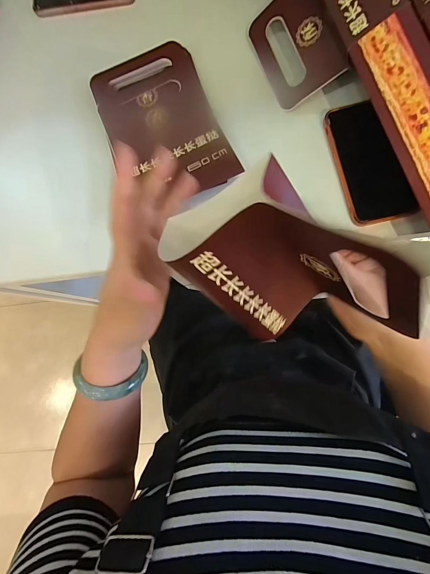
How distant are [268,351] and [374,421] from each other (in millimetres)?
242

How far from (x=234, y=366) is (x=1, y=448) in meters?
1.340

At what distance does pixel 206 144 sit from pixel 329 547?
39.9 centimetres

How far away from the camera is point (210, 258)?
0.563ft

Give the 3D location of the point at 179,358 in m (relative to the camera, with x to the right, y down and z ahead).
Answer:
(-0.070, 0.142, 0.536)

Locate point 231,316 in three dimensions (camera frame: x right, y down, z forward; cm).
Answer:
(1.5, 2.6, 24.0)

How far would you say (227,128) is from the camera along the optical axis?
14.59 inches

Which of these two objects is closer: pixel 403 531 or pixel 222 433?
pixel 403 531

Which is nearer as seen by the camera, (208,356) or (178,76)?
(178,76)

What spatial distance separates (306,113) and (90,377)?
0.416m

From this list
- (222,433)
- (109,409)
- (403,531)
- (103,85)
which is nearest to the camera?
(403,531)

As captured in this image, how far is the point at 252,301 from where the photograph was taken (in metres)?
0.215

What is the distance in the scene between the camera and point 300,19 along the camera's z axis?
0.348m

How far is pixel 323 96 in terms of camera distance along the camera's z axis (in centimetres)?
37.0

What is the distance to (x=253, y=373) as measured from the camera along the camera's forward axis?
46.1cm

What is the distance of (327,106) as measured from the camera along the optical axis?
0.366 metres

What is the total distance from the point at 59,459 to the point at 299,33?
587 millimetres

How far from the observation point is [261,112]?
37.4cm

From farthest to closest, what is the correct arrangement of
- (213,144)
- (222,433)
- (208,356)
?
(208,356) > (213,144) > (222,433)

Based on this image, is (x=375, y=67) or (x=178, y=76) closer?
(x=375, y=67)

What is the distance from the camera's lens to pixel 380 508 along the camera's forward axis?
188 mm

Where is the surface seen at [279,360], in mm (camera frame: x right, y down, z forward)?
(110, 125, 462)
